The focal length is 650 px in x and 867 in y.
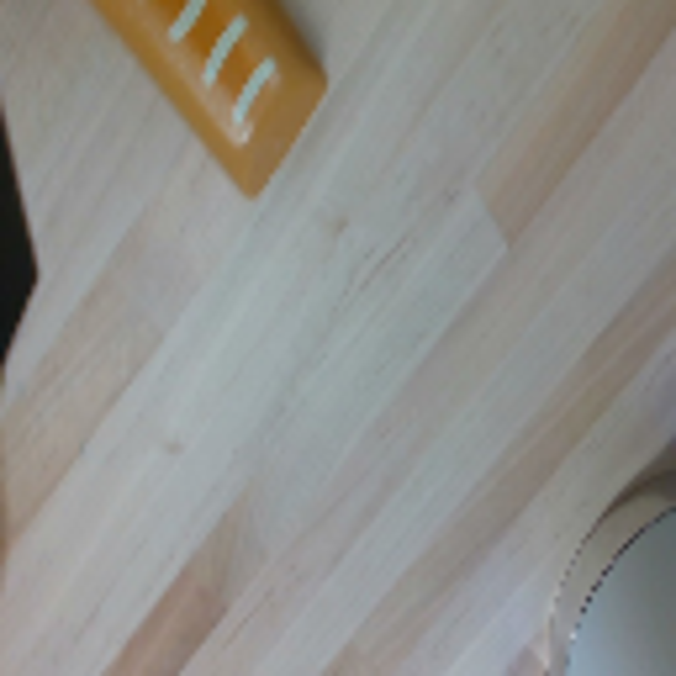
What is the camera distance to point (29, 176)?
0.246 meters

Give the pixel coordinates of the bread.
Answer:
(219,81)
